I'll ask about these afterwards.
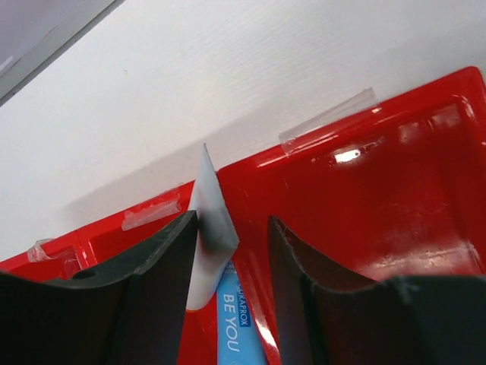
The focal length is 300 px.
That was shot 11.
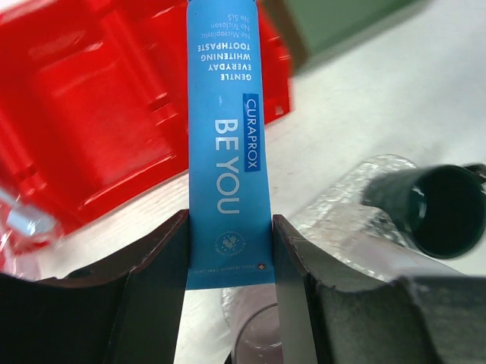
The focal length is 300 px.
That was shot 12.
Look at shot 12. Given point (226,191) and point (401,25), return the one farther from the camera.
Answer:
Point (401,25)
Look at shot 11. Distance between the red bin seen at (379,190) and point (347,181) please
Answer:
2.1 cm
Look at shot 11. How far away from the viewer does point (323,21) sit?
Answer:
19.8 cm
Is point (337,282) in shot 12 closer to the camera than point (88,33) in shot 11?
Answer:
Yep
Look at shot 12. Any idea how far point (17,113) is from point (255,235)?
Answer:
25.4 cm
